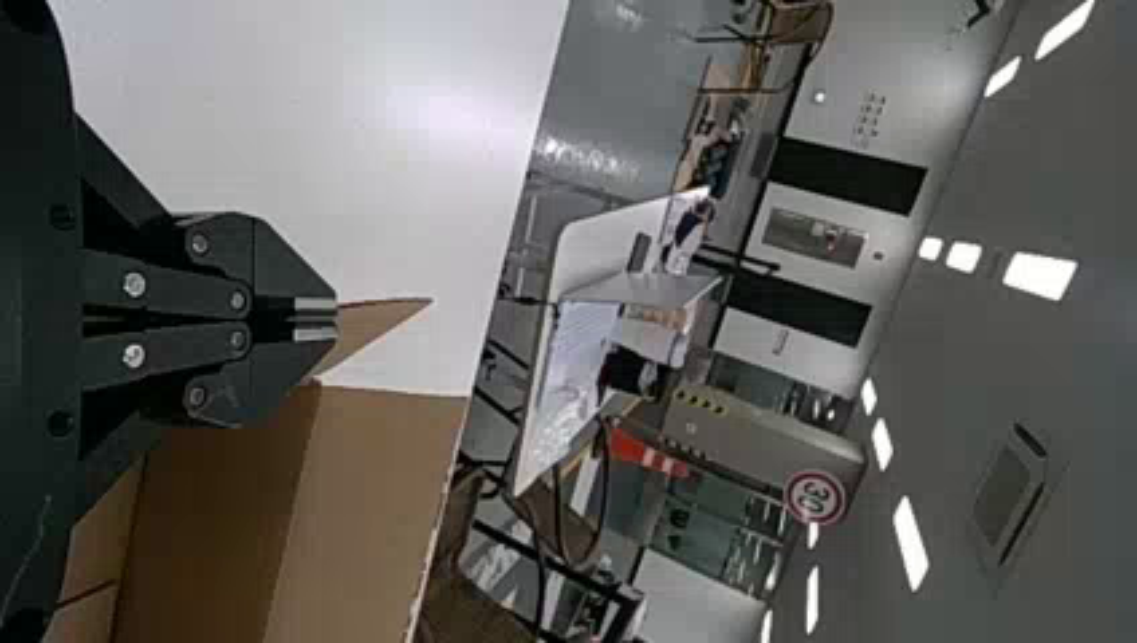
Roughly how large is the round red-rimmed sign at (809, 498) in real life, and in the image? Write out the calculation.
Physical size ≈ 44.0 cm
Edge pixels: (787, 498), (846, 498)
Size in pixels = 846 − 787 = 59 px
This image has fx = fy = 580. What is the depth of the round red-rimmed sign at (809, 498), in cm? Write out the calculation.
Distance from the camera = focal length × physical size / size in pixels = 580 × 44.0 / 59 = 432.5 cm
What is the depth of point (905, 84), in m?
8.677
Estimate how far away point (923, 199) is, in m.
8.815
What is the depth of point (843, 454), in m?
7.484
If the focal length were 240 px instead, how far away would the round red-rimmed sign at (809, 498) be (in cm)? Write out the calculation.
Distance from the camera = focal length × physical size / size in pixels = 240 × 44.0 / 59 = 179.0 cm
